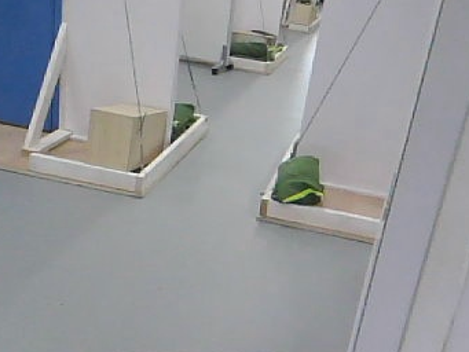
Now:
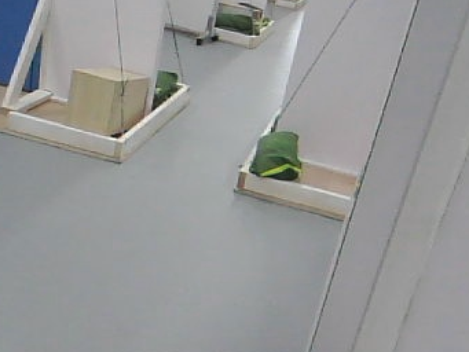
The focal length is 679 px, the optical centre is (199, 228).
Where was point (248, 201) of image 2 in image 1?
[271, 228]
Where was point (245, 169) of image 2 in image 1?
[267, 197]
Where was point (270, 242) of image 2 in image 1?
[296, 270]
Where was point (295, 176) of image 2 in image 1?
[317, 200]
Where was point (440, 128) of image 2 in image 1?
[465, 164]
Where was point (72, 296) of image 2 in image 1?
[100, 335]
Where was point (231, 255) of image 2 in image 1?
[258, 284]
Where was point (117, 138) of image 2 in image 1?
[138, 173]
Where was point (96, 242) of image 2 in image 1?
[122, 279]
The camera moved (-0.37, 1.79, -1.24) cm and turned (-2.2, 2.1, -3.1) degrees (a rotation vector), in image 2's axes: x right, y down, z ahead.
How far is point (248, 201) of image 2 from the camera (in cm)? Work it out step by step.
Same point in image 1: (271, 228)
Lens distortion: small
Corrected for the turn = (271, 228) rotated by (2.2, -2.1, 3.1) degrees = (247, 205)
Shift in y = 205 − 201 = 4 px, too small to triangulate
Depth ≈ 274.2 cm
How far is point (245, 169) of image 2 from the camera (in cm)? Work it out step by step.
Same point in image 1: (267, 197)
Lens distortion: small
Corrected for the turn = (267, 197) rotated by (2.2, -2.1, 3.1) degrees = (244, 174)
Shift in y = 174 − 169 = 5 px, too small to triangulate
Depth ≈ 281.6 cm
